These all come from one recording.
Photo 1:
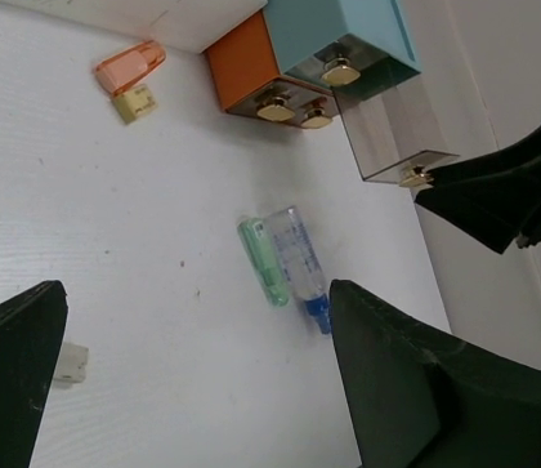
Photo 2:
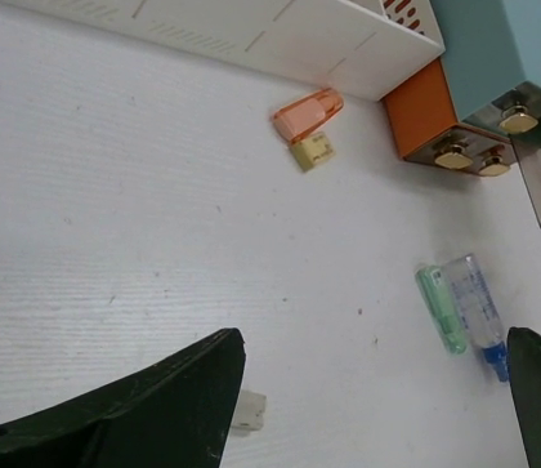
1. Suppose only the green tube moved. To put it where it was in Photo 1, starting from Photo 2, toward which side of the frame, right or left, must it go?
left
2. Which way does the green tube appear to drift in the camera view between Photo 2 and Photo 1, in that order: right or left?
left
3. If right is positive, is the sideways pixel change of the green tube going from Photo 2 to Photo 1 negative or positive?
negative
